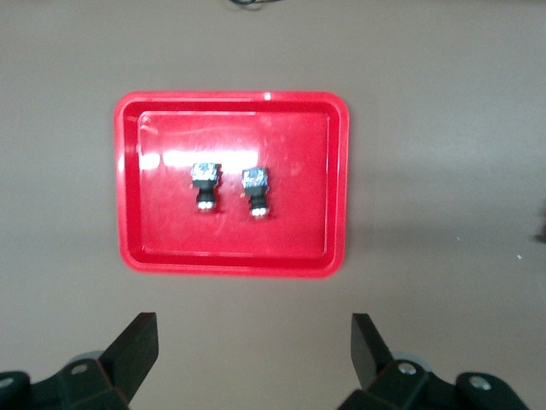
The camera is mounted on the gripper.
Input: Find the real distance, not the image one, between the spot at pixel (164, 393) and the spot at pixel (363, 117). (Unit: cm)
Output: 54.6
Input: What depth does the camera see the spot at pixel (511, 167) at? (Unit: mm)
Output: 480
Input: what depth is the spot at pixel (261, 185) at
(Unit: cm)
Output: 46.4
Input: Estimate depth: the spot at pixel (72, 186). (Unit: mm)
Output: 513
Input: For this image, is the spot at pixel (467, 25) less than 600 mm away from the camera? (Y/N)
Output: Y
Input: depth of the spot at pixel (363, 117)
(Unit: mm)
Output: 481
